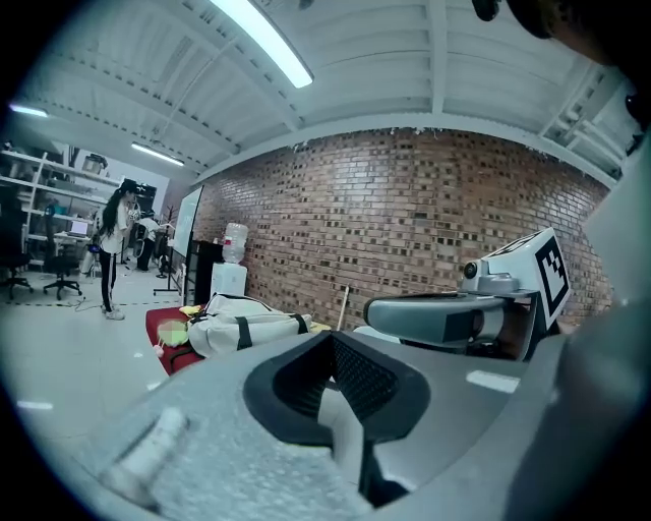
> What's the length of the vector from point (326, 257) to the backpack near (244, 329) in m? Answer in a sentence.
Point (326, 257) and the backpack near (244, 329) are 1.05 m apart.
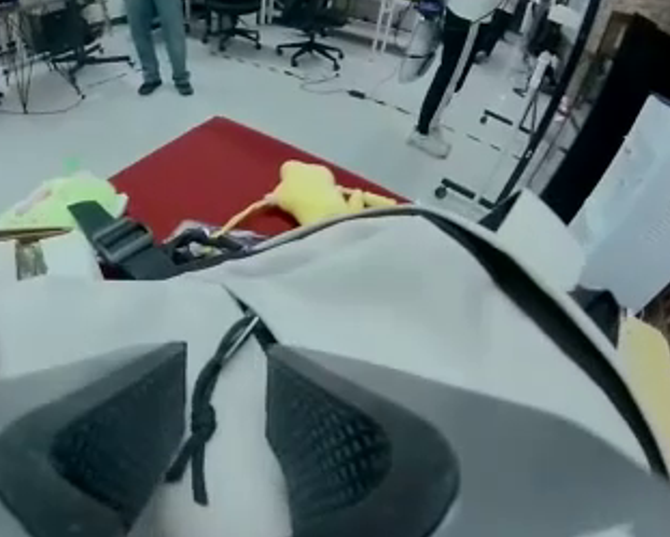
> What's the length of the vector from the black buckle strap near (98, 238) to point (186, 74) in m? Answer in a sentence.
The black buckle strap near (98, 238) and point (186, 74) are 2.29 m apart.
